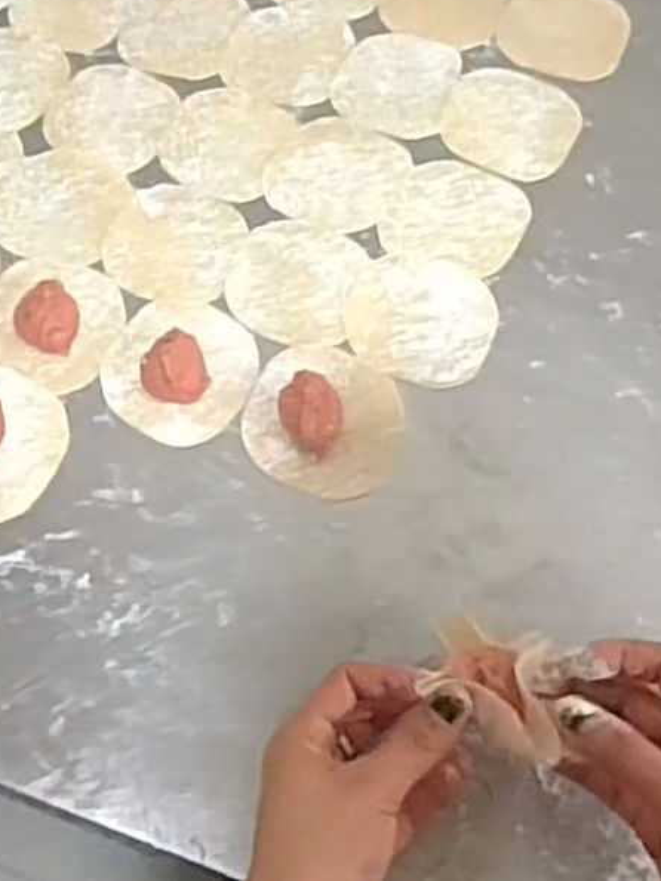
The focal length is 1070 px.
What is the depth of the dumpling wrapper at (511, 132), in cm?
66.2
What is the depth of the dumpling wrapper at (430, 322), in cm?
59.3
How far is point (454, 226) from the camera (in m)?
0.62
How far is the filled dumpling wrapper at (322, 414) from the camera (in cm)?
55.7
